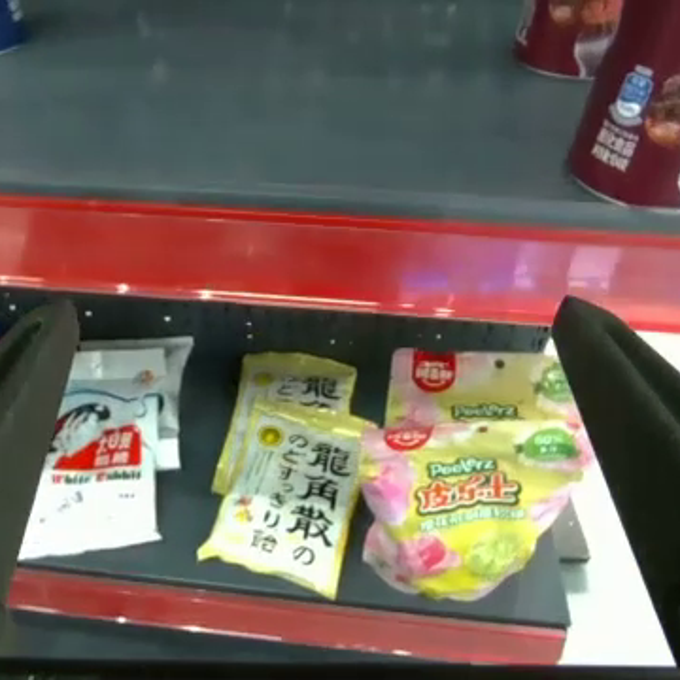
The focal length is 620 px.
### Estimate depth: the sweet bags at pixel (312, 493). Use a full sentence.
The distance between the lens and the sweet bags at pixel (312, 493) is 61 cm.

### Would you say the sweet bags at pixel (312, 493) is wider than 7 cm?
yes

